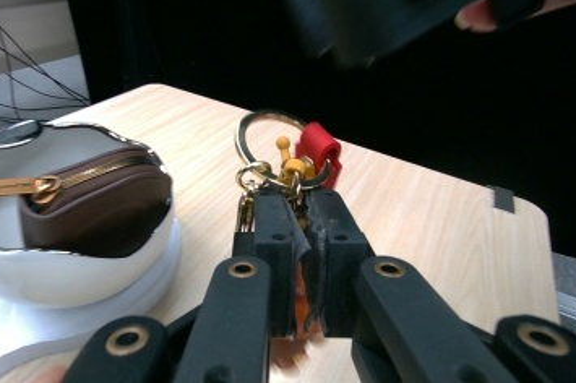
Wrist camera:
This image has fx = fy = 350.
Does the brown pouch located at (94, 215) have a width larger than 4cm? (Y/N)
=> Y
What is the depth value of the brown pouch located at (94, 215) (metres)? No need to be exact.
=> about 0.19m
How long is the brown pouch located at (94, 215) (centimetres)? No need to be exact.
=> about 9cm
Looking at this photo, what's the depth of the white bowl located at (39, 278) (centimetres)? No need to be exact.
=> about 19cm
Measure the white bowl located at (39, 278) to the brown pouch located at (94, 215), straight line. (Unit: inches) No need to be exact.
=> about 2in
